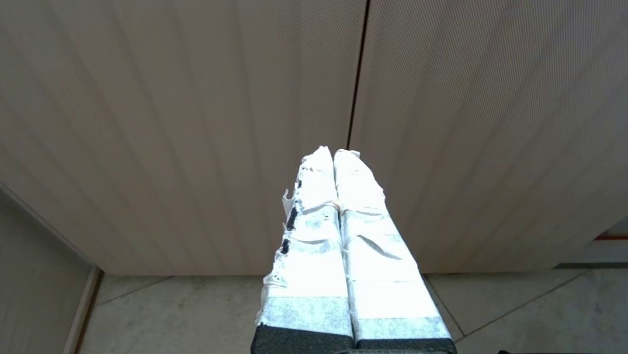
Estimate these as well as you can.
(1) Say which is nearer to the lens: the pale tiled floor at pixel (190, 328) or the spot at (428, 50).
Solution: the spot at (428, 50)
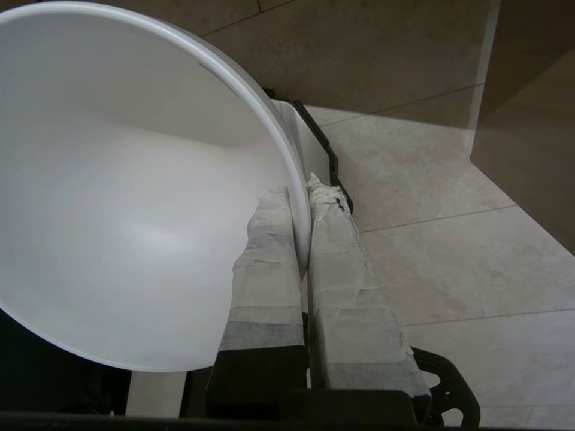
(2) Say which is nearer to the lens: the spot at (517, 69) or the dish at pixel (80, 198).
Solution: the dish at pixel (80, 198)
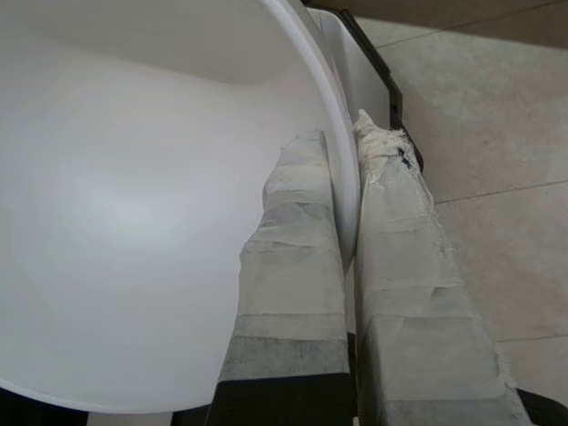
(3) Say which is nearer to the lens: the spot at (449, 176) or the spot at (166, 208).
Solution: the spot at (166, 208)
